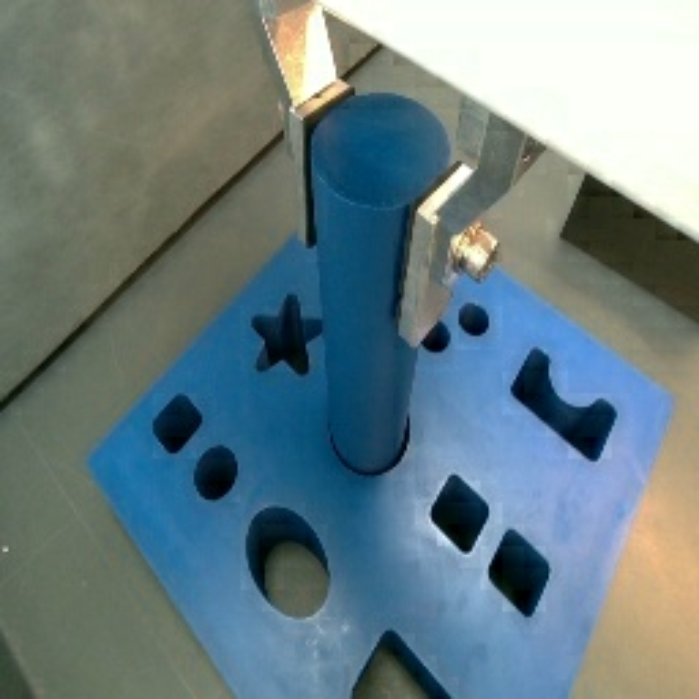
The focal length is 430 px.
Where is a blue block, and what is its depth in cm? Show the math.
Pixel: (487, 558)
Edges: (141, 400), (613, 572)
Apparent size = √((613 − 141)² + (572 − 400)²) = 502 px
Actual size ≈ 24.7 cm
Depth = focal length × actual size ÷ apparent size = 430 × 24.7 ÷ 502 = 21.2 cm
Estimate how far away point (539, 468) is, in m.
0.216
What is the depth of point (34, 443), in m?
0.283
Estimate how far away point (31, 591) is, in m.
0.244
